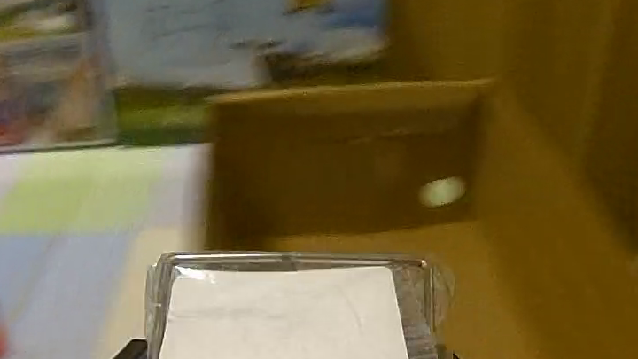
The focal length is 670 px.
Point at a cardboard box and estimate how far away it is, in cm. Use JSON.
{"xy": [198, 18], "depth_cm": 60.9}
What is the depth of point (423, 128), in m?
0.494
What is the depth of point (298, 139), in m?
0.491
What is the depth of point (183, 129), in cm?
67.2
